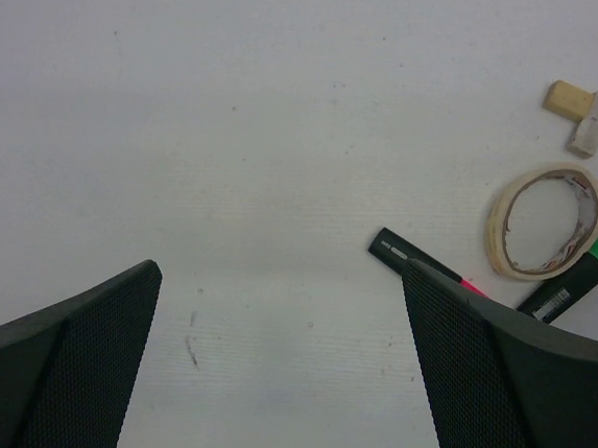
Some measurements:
Operator: From the camera, how far is the tan block @ 567,98, in centimetres?
Robot: roughly 33.2 centimeters
Operator: Please report the distance between the lens and the spot at 57,309. [centimetres]
Robot: roughly 10.1 centimeters
Operator: How far does the spot at 292,314 sit from the tan block @ 567,98, in centimetres?
Robot: roughly 28.7 centimeters
Operator: How far away from the viewer does the spot at 292,314 sit, in centimetres?
Robot: roughly 32.6 centimeters
Operator: Depth of the spot at 132,214 from the viewer, in centimetres?
Robot: roughly 33.4 centimeters
